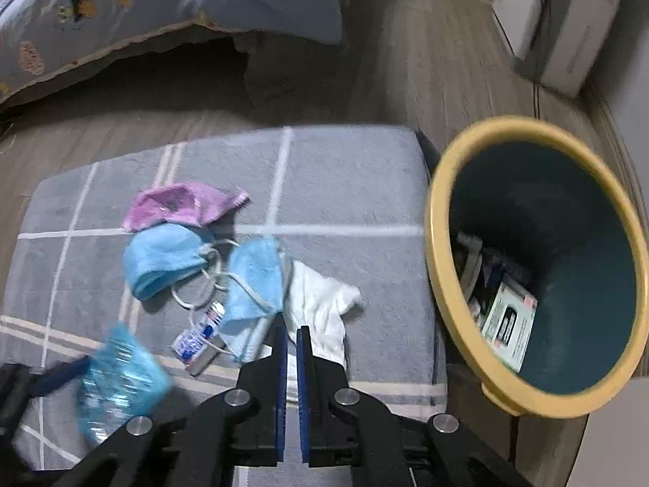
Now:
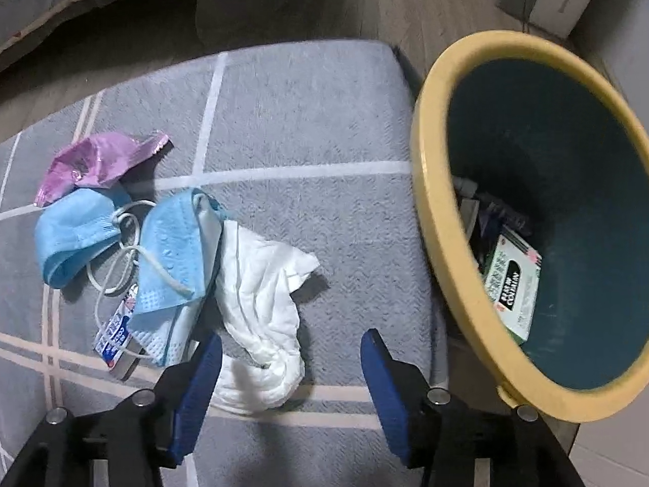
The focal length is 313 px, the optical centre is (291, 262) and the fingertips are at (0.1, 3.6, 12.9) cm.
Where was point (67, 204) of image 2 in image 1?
[159, 234]
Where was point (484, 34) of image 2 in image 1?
[489, 121]
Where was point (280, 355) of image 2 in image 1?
[330, 356]
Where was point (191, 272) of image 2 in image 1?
[271, 294]
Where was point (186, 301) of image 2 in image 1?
[264, 315]
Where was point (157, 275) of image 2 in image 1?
[246, 295]
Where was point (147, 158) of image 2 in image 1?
[231, 208]
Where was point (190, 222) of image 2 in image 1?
[273, 260]
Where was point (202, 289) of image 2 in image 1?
[281, 307]
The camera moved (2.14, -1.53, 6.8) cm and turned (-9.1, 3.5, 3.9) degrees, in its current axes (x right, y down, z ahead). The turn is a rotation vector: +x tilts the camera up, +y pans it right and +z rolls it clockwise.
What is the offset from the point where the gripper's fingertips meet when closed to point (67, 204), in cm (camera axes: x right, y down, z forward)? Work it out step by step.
In image 1: (159, 234)
Lens distortion: too large to triangulate
Depth ≈ 17.0 cm
Right of the camera ≈ -15.3 cm
Down from the camera ≈ -3.9 cm
Offset = (right, down, depth) - fingertips = (-15.3, -3.9, 17.0) - (0.1, 3.6, 12.9) = (-15.4, -7.5, 4.1) cm
Between the fingers? no
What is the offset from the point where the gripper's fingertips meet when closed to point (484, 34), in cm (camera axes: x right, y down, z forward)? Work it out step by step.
In image 1: (489, 121)
Lens distortion: too large to triangulate
Depth ≈ 13.6 cm
Right of the camera ≈ 13.0 cm
Down from the camera ≈ -15.3 cm
Offset = (right, down, depth) - fingertips = (13.0, -15.3, 13.6) - (0.1, 3.6, 12.9) = (12.9, -18.9, 0.7) cm
Between the fingers? no
